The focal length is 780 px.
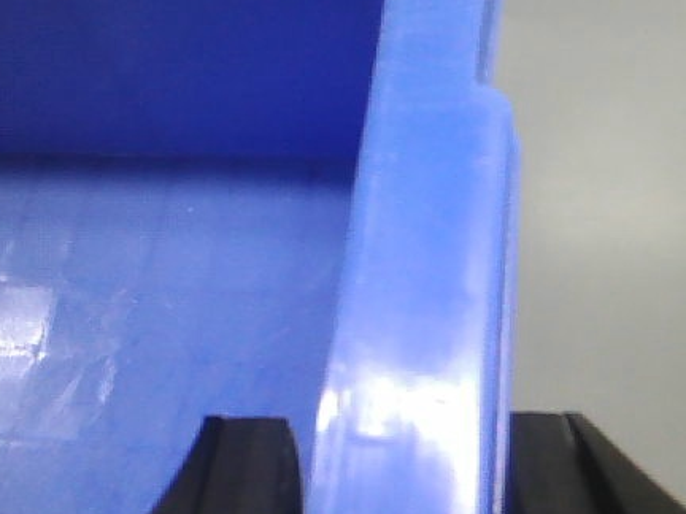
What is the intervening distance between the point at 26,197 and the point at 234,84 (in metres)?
0.143

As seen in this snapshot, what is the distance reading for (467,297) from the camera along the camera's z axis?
100 mm

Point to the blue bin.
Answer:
(111,216)

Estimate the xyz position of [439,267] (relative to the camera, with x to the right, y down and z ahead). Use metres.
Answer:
(0.013, 0.001, 0.102)

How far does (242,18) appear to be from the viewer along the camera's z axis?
0.724ft

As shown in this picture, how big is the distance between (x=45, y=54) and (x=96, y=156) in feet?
0.234

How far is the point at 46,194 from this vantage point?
34.1cm

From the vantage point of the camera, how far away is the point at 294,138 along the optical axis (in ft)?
0.925

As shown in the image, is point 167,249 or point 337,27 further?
point 167,249

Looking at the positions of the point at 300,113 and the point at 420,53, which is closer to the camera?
the point at 420,53

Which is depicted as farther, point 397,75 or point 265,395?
point 265,395

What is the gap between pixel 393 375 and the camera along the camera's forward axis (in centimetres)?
9.6

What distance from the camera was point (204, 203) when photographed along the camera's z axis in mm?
325

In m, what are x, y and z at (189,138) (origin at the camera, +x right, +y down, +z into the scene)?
(-0.054, -0.042, 0.282)

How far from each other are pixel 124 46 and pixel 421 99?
0.499ft

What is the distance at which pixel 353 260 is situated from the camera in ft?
0.348

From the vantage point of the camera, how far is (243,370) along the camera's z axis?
0.936 feet

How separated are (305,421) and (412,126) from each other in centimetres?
18.4
